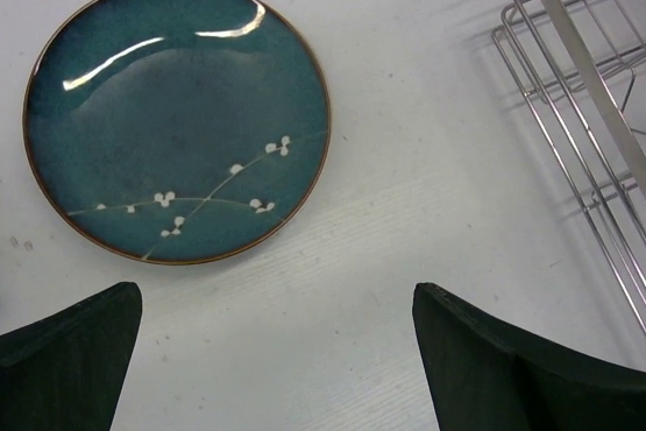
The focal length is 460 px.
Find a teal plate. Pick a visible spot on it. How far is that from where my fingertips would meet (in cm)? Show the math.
Where the fingertips would meet: at (275, 292), depth ~ 14.9 cm
Teal plate: at (176, 120), depth ~ 35.6 cm
Ahead = object depth - fingertip depth = 35.6 - 14.9 = 20.7 cm
Right of the fingertips ~ -8.6 cm
Down from the fingertips ~ -11.2 cm
Distance = sqrt(ahead**2 + right**2 + down**2) = sqrt(20.7**2 + (-8.6)**2 + (-11.2)**2) = 25.1 cm
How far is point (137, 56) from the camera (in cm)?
35.7
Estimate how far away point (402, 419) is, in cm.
35.8
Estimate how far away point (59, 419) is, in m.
0.099
